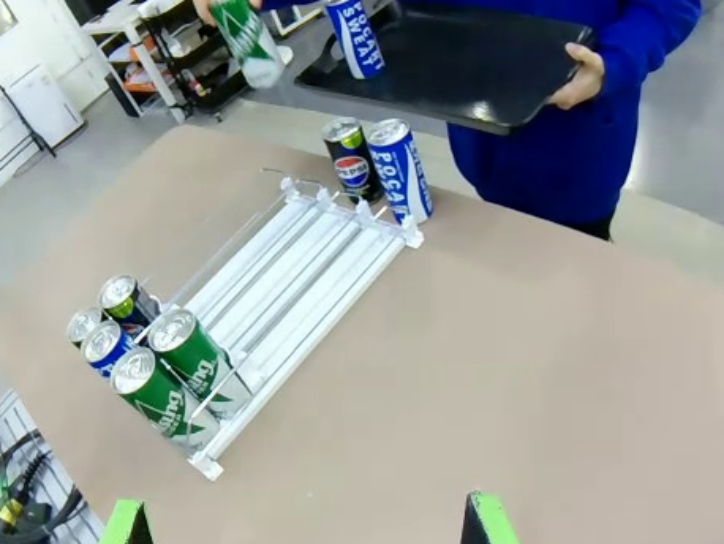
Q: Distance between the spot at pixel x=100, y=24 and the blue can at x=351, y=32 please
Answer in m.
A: roughly 3.032 meters
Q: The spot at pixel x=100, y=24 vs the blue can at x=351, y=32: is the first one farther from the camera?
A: yes
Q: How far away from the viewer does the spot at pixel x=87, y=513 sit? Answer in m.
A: roughly 0.744 meters
